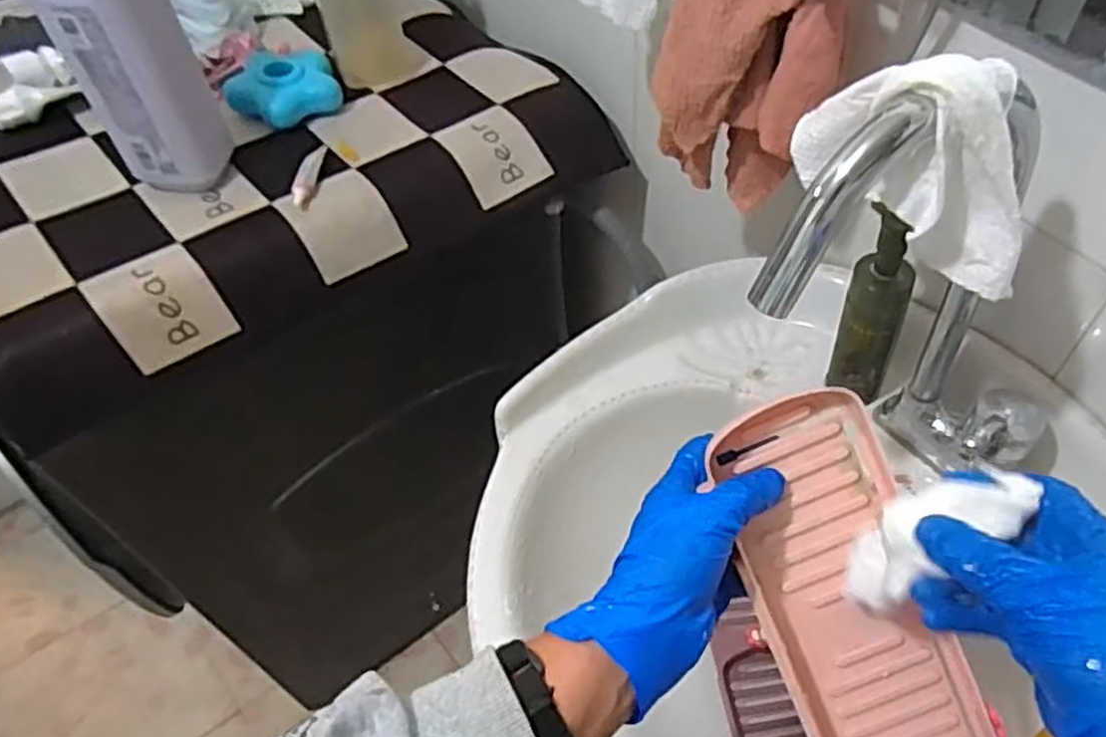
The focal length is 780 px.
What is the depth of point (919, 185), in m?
0.366
